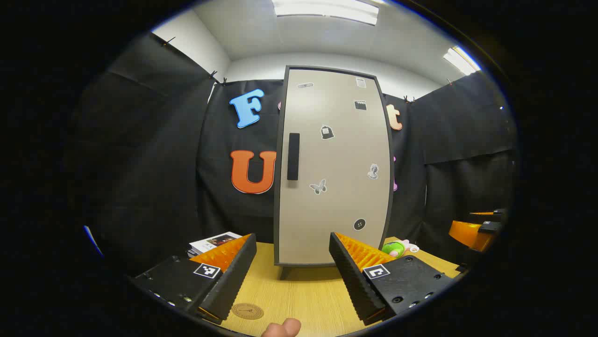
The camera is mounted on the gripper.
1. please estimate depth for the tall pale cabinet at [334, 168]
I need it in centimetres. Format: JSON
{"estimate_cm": 41.9}
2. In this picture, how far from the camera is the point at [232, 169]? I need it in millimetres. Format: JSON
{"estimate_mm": 839}
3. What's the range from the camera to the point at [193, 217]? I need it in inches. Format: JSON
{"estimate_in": 28.1}
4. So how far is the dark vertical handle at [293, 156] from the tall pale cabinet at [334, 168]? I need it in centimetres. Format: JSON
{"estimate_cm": 12.4}
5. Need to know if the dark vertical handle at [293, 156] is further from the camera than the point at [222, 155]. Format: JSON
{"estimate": false}
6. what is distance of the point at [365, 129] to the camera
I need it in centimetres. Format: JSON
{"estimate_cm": 42.7}
